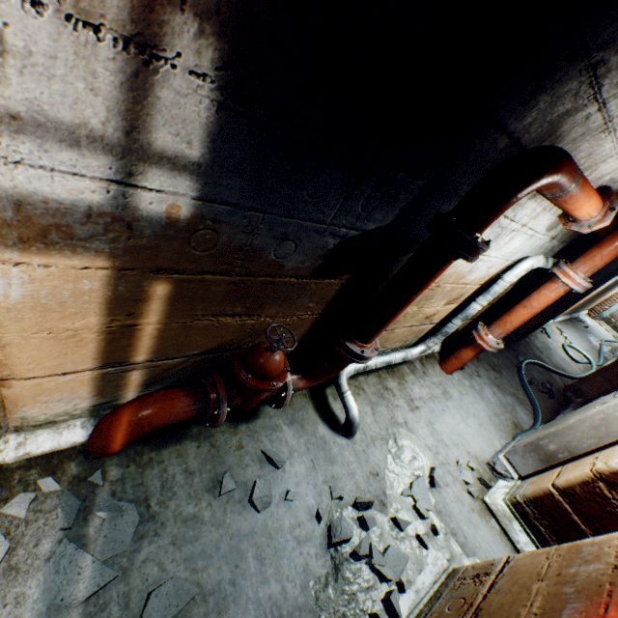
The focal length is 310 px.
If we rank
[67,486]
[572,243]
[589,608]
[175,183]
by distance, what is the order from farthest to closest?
1. [572,243]
2. [67,486]
3. [589,608]
4. [175,183]

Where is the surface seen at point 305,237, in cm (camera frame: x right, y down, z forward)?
(-2, -33, 141)

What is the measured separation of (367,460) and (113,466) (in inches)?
73.1

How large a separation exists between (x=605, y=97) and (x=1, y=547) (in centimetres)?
337

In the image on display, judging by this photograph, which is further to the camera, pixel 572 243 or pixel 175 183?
pixel 572 243

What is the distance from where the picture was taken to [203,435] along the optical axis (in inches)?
82.6

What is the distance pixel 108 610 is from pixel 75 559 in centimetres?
27

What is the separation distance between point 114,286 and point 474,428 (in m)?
3.95

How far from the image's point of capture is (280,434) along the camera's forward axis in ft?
7.81

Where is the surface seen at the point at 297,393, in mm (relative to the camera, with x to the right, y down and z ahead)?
(-98, 744, 2723)

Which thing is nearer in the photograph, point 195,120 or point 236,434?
point 195,120

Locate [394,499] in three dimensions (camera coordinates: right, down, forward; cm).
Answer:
(68, 152, 247)

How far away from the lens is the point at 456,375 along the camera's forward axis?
4.25 meters

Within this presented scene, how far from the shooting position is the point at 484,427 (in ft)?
12.3

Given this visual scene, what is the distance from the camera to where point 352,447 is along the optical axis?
2623mm

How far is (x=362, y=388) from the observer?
317 cm

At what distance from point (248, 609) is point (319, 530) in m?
0.59

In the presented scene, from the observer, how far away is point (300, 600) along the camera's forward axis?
1.75 m

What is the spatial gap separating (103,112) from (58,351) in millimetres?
986

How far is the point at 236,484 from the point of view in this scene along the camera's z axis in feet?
6.54

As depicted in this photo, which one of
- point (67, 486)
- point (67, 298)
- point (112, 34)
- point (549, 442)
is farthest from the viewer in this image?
point (549, 442)

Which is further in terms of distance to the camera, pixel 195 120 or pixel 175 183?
pixel 175 183

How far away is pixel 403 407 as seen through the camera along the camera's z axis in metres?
3.27
